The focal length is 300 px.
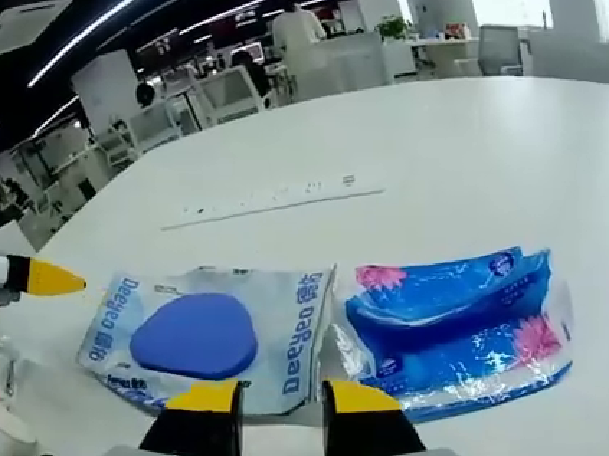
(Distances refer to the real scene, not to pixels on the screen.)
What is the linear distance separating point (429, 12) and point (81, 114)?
6516 mm

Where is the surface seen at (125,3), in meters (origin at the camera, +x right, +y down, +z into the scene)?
(-2.306, -3.155, 2.761)

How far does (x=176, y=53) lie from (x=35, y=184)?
332.8 centimetres

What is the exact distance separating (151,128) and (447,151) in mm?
2889

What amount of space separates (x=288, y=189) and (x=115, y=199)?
480mm

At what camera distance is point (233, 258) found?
28.7cm

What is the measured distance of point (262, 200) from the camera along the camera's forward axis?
36.9 cm

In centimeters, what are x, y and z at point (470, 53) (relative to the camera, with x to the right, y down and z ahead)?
(170.3, -176.1, 236.6)

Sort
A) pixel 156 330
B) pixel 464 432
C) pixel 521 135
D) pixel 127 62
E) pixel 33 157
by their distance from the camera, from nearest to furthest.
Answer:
pixel 464 432, pixel 156 330, pixel 521 135, pixel 33 157, pixel 127 62

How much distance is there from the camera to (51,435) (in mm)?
140

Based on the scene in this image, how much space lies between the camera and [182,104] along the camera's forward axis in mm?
3131

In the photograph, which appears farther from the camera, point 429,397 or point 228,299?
point 228,299

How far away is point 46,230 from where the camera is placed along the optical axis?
329.7cm

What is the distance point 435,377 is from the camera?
138mm

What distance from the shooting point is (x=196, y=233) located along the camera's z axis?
35.0 centimetres

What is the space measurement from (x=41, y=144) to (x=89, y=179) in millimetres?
1768

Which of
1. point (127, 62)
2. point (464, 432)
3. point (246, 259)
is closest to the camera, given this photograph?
point (464, 432)

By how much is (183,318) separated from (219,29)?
3.45m

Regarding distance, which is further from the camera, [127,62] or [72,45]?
[127,62]

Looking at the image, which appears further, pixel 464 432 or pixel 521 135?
pixel 521 135

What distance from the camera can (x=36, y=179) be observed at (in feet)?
11.95

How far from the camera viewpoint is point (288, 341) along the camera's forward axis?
17.2 centimetres

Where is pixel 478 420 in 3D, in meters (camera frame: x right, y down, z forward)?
(0.093, 0.096, 0.114)
